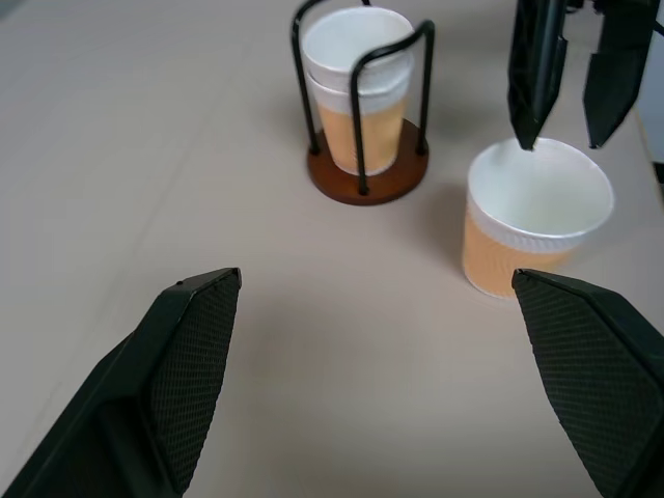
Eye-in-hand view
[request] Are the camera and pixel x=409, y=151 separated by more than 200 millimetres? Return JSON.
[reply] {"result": true}
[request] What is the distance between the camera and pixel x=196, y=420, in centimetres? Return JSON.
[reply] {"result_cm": 7.5}
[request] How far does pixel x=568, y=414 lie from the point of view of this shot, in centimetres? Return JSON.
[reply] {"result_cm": 8.0}
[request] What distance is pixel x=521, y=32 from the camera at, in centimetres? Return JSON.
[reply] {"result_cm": 19.1}
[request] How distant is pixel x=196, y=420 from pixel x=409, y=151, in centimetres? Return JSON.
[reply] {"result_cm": 29.6}
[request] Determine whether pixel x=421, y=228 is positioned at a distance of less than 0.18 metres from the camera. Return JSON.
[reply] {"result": false}
